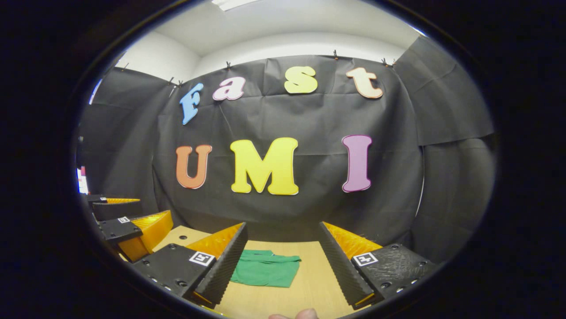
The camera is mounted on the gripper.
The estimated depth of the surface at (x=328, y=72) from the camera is 72.9 centimeters.
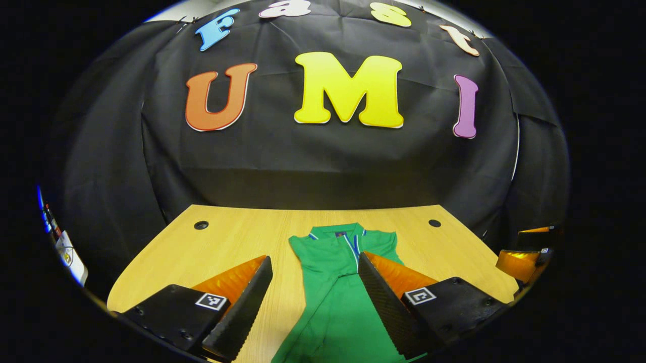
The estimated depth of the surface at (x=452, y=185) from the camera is 54.3 centimeters.
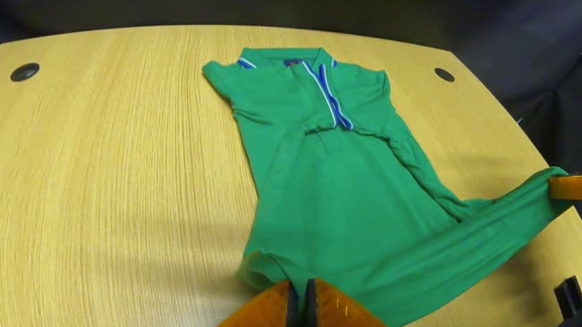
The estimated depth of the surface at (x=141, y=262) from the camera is 20.3 centimeters.
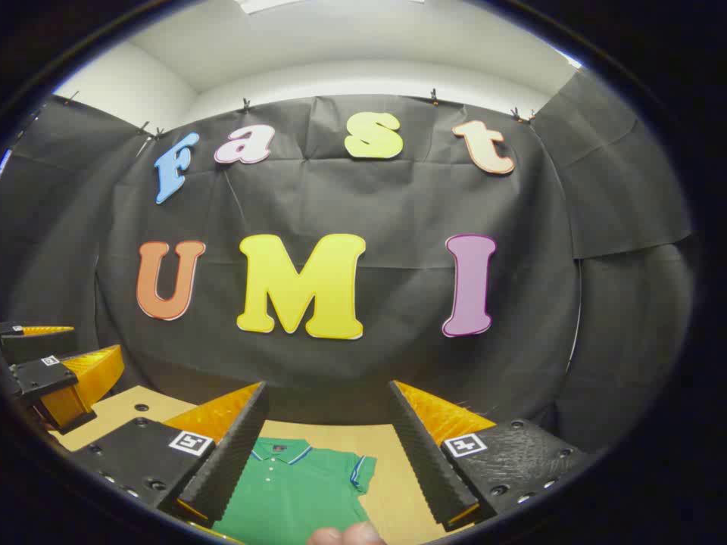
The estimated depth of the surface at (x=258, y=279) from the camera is 61.1 centimeters.
